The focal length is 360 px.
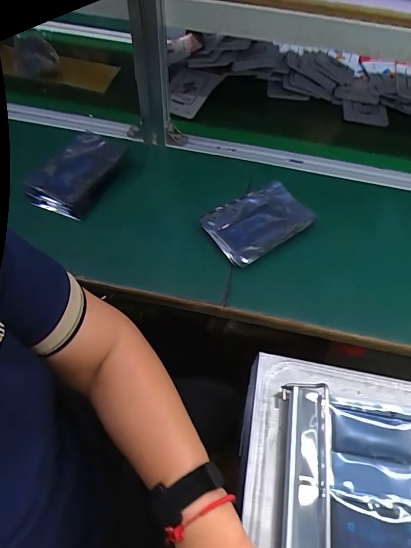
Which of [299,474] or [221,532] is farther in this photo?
[299,474]

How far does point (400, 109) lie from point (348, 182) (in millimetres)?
253

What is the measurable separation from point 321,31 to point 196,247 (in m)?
0.346

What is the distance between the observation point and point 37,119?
2.089 feet

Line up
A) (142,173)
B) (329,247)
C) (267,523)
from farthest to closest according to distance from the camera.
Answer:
1. (142,173)
2. (329,247)
3. (267,523)

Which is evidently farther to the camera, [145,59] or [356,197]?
[356,197]

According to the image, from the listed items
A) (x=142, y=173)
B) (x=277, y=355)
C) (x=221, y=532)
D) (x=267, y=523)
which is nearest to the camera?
(x=221, y=532)

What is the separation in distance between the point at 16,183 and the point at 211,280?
32.0 cm

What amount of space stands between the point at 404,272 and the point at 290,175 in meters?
0.242

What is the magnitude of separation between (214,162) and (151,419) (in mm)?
450

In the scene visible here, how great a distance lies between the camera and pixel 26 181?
527 millimetres

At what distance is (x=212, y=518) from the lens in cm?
29.6

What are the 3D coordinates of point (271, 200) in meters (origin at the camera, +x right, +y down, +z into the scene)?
(0.100, -0.111, 0.546)

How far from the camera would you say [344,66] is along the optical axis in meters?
0.730

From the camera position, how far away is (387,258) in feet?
1.689

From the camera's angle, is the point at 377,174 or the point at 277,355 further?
the point at 377,174

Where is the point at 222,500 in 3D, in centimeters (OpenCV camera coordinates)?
(1.4, 19.4, 30.7)

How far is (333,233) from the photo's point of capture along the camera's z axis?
1.781ft

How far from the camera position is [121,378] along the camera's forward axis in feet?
1.110

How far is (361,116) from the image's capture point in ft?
2.362

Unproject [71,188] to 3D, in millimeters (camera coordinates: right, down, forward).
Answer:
(-204, -130, 549)

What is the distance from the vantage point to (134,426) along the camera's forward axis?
325 mm

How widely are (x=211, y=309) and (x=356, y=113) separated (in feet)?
1.755
